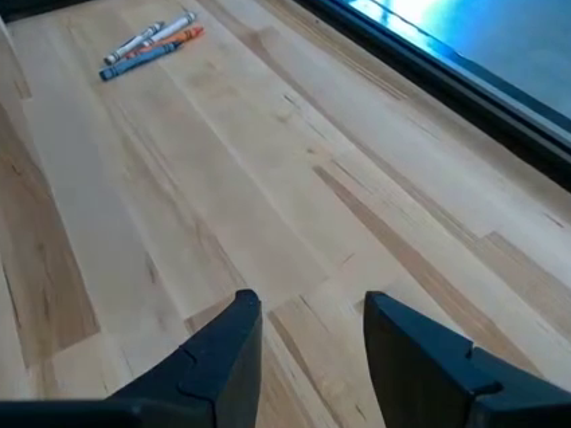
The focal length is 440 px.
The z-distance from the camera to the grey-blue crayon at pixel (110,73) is 16.5 inches.
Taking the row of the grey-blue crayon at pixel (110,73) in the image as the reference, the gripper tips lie below it.
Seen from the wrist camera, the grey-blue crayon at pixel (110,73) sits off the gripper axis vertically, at 2.2 inches up.
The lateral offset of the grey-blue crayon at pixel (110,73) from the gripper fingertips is 6.9 inches to the left.
